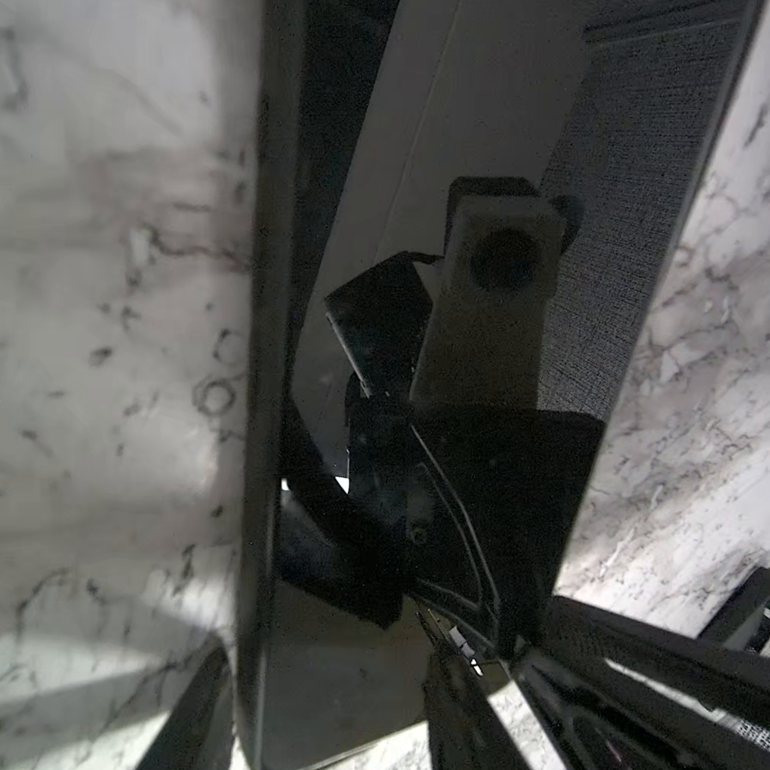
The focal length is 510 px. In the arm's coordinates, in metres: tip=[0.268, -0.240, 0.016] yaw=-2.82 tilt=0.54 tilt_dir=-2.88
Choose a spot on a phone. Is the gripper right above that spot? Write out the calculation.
Phone: pixel (334, 668)
Where the gripper would land: (304, 652)
Offset right in the picture ≈ 0.006 m
Offset up in the picture ≈ -0.008 m
Picture right, in the arm's axes = (cos(yaw), sin(yaw)) = (cos(-2.82), sin(-2.82)) = (-0.949, -0.316)
Picture up, in the arm's axes = (-sin(yaw), cos(yaw)) = (0.316, -0.949)
Move = offset right * picture right + offset up * picture up = 0.006 * (-0.949, -0.316) + (-0.008) * (0.316, -0.949) = (-0.008, 0.006) m
Target = tip + move = (0.268, -0.240) + (-0.008, 0.006) = (0.260, -0.234) m
Distance to move = sqrt((-0.008)^2 + 0.006^2) = 0.010 m
Lined up (within 0.02 m)? 0.010 < 0.02, so yes
